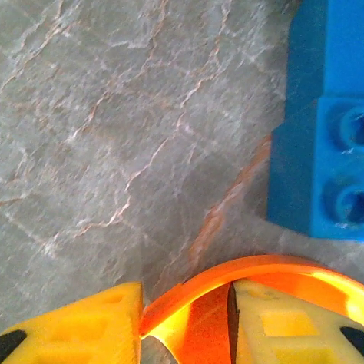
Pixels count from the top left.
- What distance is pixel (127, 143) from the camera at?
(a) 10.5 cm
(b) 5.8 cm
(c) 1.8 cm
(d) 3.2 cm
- (a) 10.5 cm
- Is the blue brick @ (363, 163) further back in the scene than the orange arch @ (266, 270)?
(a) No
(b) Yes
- (a) No
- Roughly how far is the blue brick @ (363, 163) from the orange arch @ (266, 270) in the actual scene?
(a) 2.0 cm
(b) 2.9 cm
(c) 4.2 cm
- (c) 4.2 cm
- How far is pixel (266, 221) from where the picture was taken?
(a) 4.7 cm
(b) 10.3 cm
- (b) 10.3 cm
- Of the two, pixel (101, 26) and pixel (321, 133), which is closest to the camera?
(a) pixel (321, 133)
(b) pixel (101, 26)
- (a) pixel (321, 133)
